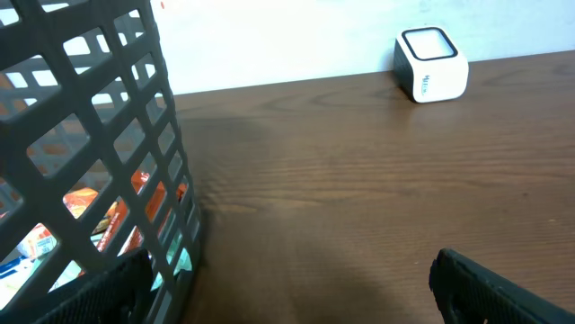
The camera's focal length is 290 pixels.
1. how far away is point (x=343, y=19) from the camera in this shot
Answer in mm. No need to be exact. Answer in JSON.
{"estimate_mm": 532}
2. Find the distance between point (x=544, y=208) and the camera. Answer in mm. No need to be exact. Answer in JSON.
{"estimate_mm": 289}
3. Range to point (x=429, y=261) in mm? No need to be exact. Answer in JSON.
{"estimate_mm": 259}
